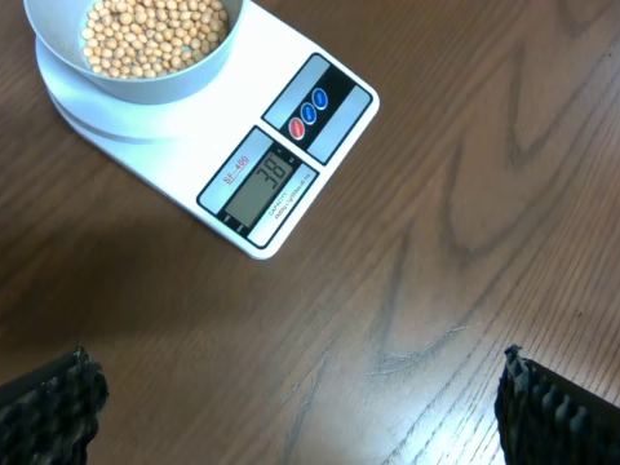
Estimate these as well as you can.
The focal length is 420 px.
Tell me the gap between the fingertips and the bowl at pixel (63, 25). [cm] Just the number.
Answer:
25.4
Guess how far the display at pixel (273, 172) is from the lens. [cm] Just the number.
Answer:
28.3
Distance from the jaw tips to the scale at pixel (239, 149) along the approach axis, in cm? Just the number.
Answer:
20.5
lateral offset of the scale at pixel (239, 149) from the gripper fingers, in cm? Just the number. Count right as positive.
Answer:
-4.3
Which way to the display at pixel (273, 172) from the tool tip, left or right?
Answer:
left
